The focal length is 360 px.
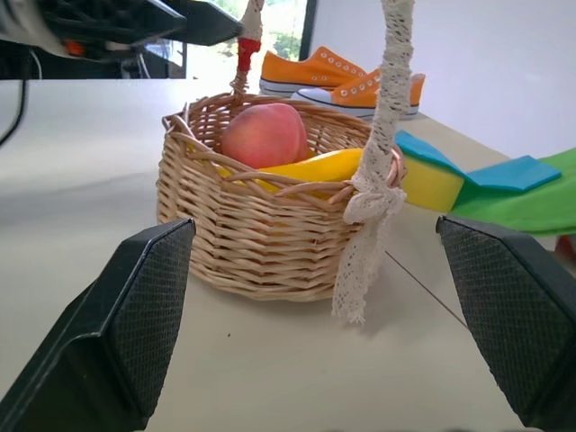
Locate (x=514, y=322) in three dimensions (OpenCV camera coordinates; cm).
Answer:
(4.5, 2.1, 6.9)

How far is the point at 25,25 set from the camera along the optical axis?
210mm

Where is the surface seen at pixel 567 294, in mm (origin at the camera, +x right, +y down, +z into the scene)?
(49, 14, 60)

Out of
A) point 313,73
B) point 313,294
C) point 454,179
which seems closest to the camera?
point 313,294

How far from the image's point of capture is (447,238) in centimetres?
9.8

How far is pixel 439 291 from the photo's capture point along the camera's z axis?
31.5 cm

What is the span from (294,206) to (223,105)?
0.171 m

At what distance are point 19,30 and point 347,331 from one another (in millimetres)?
292

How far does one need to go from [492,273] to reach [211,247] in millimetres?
197

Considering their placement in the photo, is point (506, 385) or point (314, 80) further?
point (314, 80)

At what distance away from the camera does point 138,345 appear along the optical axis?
0.064 m

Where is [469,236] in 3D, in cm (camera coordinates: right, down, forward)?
(4.5, 0.5, 8.6)

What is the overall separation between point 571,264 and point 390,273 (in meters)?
0.215

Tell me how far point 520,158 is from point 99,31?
467 mm

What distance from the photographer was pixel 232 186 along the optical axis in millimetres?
219

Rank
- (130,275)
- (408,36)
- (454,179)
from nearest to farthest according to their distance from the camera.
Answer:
(130,275) < (408,36) < (454,179)

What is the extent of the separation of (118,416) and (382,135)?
18.3cm

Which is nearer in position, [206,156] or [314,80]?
[206,156]

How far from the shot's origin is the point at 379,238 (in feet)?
0.753

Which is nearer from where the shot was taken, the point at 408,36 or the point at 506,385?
the point at 506,385

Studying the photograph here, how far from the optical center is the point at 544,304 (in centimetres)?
6.1

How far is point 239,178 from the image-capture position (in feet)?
0.693

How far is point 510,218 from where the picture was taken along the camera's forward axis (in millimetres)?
359
